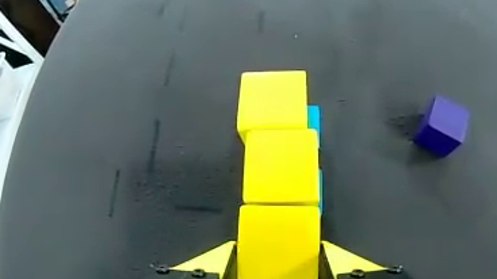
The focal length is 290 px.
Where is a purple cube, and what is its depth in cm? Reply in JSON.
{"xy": [443, 130], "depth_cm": 17.6}
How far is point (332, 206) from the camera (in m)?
0.193
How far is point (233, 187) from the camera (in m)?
0.202
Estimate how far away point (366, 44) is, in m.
0.246
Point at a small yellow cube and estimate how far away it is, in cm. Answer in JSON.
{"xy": [271, 103], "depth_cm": 12.5}
